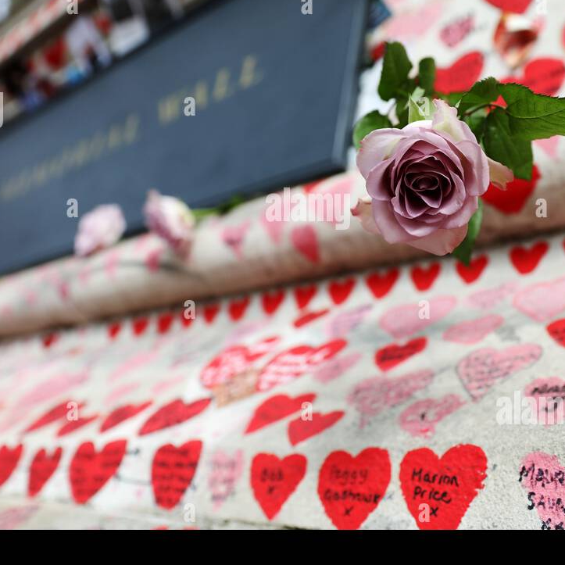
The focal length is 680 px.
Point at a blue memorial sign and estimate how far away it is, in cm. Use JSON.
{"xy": [144, 129], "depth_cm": 123.4}
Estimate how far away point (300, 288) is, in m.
0.805
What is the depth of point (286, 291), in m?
0.818
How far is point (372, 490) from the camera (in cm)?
43.2
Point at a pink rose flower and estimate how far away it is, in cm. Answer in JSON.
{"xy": [426, 181], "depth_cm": 38.3}
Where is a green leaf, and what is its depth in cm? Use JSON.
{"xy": [541, 113], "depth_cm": 40.2}
